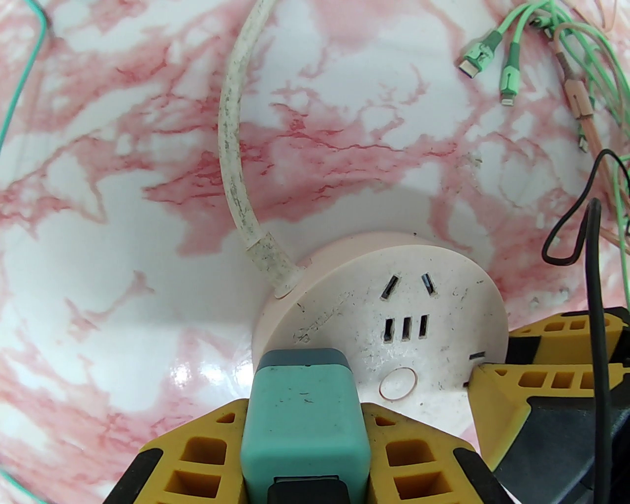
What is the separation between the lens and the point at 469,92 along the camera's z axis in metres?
0.12

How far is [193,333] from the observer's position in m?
0.12

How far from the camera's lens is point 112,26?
0.09 metres

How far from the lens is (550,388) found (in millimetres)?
74

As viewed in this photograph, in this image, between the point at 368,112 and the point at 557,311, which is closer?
the point at 368,112

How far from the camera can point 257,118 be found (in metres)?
0.11

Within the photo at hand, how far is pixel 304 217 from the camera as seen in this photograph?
121 mm

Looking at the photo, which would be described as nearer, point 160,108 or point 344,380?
point 344,380

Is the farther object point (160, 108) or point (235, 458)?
point (160, 108)

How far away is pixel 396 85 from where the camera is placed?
0.12 m

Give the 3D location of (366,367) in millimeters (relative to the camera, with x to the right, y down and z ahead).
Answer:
(20, 37, 102)

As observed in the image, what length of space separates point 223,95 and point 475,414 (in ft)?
0.50

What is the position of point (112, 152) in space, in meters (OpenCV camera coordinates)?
(-0.073, -0.038, 0.106)

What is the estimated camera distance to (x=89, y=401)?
4.85 inches

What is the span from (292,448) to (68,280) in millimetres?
115

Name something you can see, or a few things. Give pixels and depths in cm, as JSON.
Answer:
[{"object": "teal plug", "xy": [302, 418], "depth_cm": 6.4}, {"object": "round socket", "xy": [432, 306], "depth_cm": 10.1}]

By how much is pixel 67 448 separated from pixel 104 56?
0.21m

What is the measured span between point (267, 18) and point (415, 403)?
157mm
